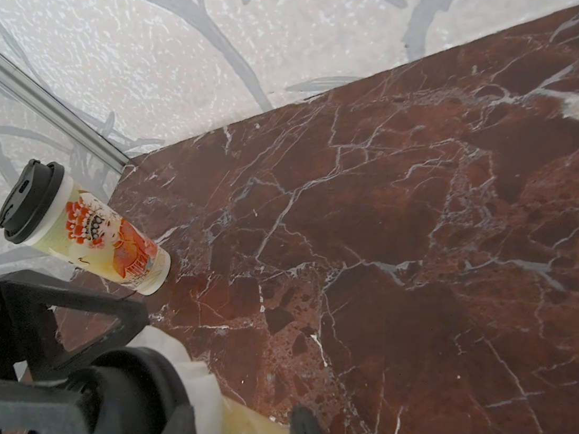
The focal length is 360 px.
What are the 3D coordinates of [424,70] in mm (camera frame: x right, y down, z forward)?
(131, -136, 380)

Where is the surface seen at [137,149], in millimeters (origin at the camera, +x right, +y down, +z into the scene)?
(-317, -130, 698)

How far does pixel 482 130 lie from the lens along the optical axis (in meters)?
0.313

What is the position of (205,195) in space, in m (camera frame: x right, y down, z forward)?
(-0.121, -0.028, 0.483)

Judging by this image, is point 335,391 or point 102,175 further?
point 102,175

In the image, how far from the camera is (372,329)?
0.275m

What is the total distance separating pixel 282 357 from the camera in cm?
30.1

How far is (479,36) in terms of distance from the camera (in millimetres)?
370

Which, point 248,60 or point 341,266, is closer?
point 341,266

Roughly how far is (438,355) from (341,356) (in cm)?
6.7

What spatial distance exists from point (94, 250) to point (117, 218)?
45mm

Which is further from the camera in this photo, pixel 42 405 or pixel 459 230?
pixel 459 230

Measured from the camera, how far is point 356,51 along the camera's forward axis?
0.432 metres

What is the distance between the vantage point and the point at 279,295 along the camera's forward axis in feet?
1.093

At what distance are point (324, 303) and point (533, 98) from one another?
21.9 cm

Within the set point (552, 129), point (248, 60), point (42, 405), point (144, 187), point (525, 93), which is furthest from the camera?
point (144, 187)

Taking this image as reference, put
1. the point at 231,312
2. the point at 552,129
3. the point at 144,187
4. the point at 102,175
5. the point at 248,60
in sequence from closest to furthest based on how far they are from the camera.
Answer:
1. the point at 552,129
2. the point at 231,312
3. the point at 248,60
4. the point at 144,187
5. the point at 102,175

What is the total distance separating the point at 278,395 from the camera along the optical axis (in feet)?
0.937

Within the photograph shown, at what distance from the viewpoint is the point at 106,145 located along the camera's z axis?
0.694 meters

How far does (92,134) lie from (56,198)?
414mm

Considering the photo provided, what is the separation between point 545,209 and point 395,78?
19.8 centimetres

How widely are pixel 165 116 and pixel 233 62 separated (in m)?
0.186

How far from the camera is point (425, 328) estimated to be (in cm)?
25.8
